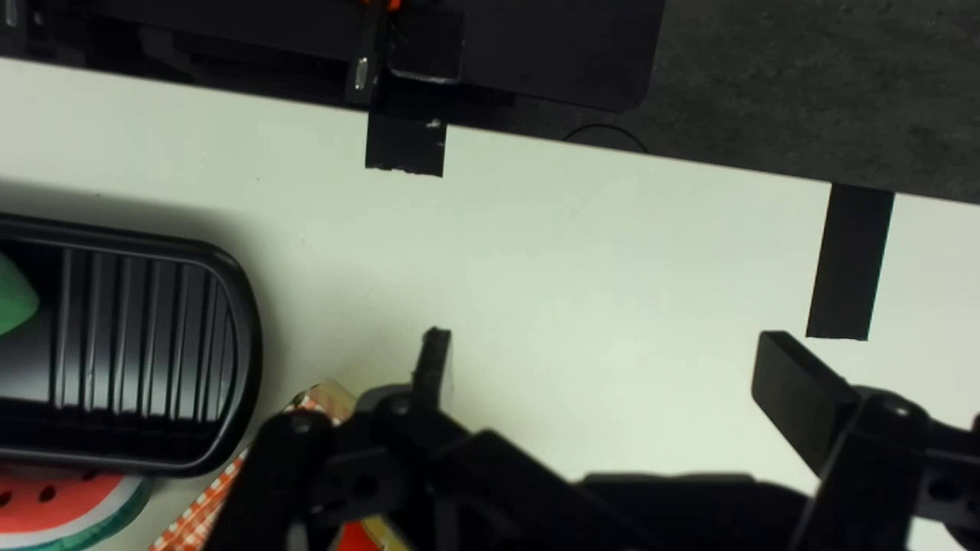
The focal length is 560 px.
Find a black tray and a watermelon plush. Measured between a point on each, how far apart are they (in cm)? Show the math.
Black tray: at (156, 336), depth ≈ 36.0 cm
Watermelon plush: at (61, 501), depth ≈ 33.6 cm
Offset in the image plane ≈ 10.5 cm
Depth offset = 36.0 - 33.6 = 2.4 cm
Distance = √(offset in the image plane² + depth offset²) = √(10.5² + 2.4²) = 10.8 cm
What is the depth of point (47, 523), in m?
0.329
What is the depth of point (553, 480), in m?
0.088
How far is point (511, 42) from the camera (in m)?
0.407
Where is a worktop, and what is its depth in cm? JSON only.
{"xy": [582, 252], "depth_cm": 38.4}
